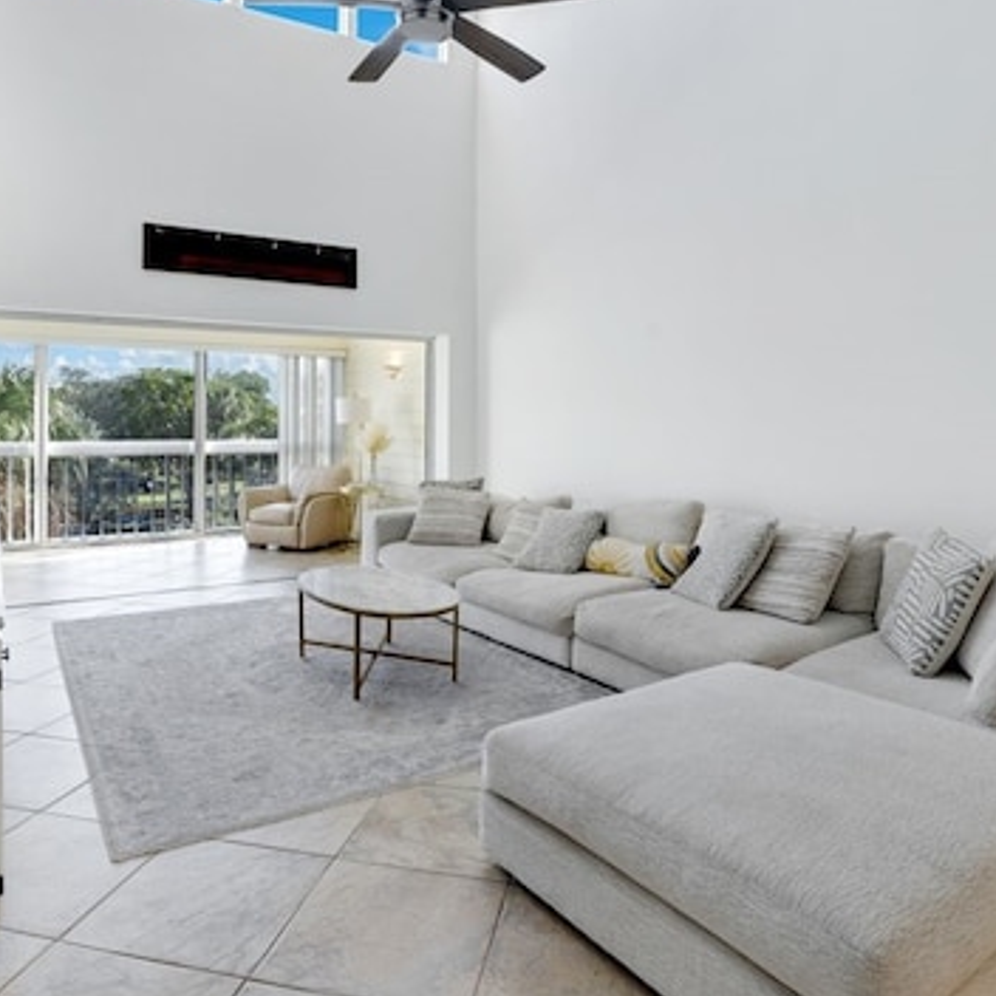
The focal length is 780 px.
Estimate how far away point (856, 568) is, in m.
3.57
